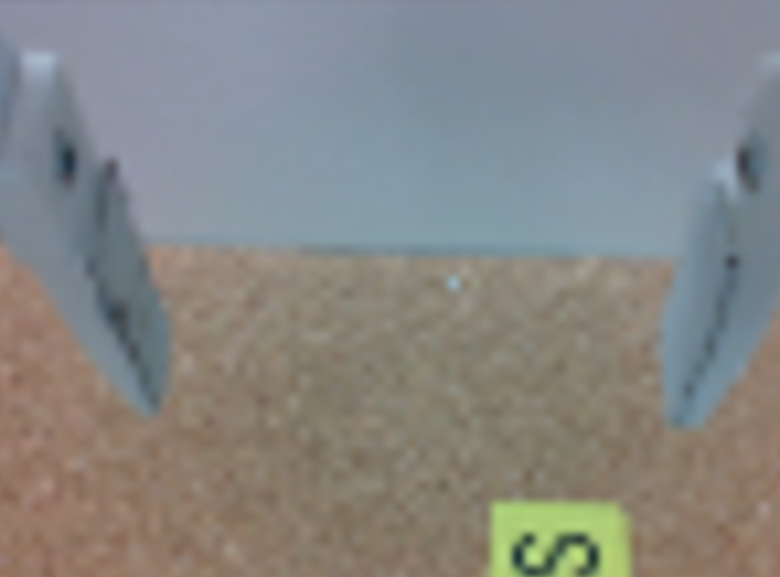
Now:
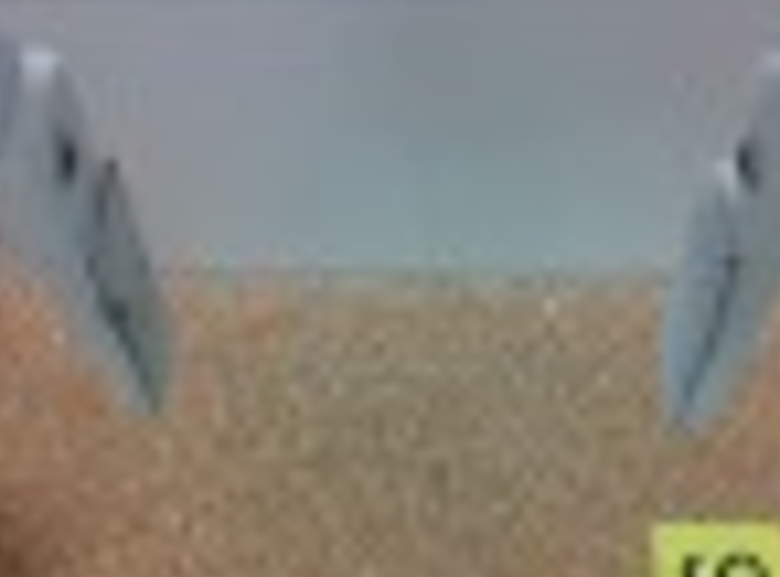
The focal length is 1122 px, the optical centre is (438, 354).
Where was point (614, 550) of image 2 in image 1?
[485, 533]
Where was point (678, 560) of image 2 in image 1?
[515, 539]
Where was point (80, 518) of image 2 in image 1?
out of view
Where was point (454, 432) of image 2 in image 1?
[339, 412]
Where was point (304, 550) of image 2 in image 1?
[172, 525]
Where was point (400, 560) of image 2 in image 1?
[268, 538]
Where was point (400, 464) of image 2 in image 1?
[281, 442]
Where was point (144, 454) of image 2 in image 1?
[22, 425]
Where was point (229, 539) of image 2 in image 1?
[98, 513]
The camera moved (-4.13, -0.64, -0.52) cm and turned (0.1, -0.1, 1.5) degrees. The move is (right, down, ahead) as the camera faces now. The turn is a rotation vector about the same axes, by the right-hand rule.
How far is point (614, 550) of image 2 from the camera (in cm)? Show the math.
In image 1: (485, 533)
Lens distortion: small
With the camera's turn undone = (485, 533) rotated by (-0.1, 0.1, -1.5) degrees = (492, 534)
Parallax in x = 492 − 614 = -122 px
Pixels from centre = 492 − 438 = 54 px
Depth = (focal length × move right − pixels from centre × move ahead) / parallax = (1122 × (-4.13) − 54 × (-0.52)) / (-122) = (-4633.86 − (-28.08)) / (-122) = -4605.78 / (-122) = 37.8 cm
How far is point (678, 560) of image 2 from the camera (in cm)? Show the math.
In image 1: (515, 539)
Lens distortion: small
With the camera's turn undone = (515, 539) rotated by (-0.1, 0.1, -1.5) degrees = (522, 539)
Parallax in x = 522 − 678 = -156 px
Pixels from centre = 522 − 438 = 84 px
Depth = (focal length × move right − pixels from centre × move ahead) / parallax = (1122 × (-4.13) − 84 × (-0.52)) / (-156) = (-4633.86 − (-43.68)) / (-156) = -4590.18 / (-156) = 29.4 cm
